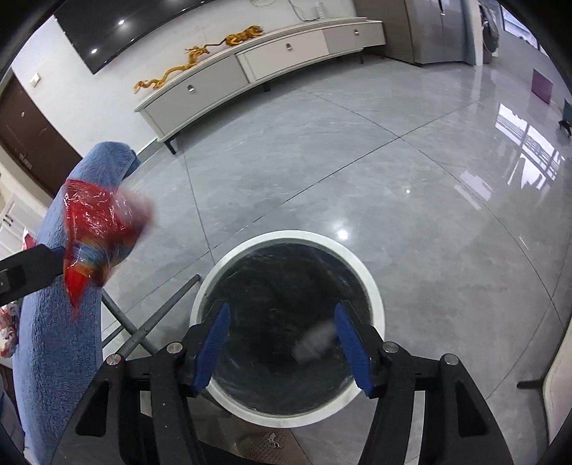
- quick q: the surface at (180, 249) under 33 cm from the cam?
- no
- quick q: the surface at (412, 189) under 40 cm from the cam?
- no
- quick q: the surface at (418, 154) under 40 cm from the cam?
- no
